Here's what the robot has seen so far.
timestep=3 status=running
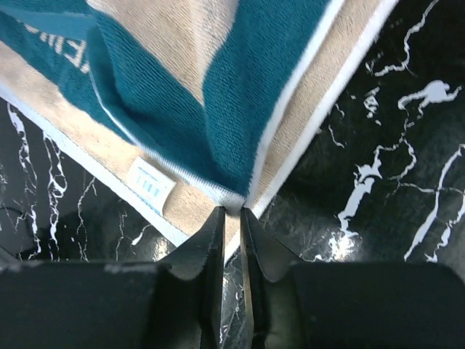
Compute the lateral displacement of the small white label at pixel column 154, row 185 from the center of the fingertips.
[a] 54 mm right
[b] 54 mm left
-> b
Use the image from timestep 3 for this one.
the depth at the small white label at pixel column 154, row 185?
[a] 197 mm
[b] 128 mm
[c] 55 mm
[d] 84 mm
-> a
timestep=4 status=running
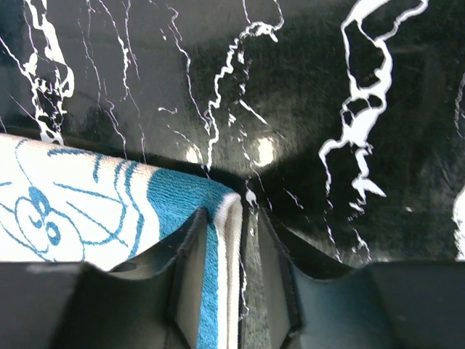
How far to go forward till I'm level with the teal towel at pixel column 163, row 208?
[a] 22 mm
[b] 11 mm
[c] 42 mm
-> b
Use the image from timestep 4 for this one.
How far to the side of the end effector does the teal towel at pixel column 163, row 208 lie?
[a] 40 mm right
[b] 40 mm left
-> b
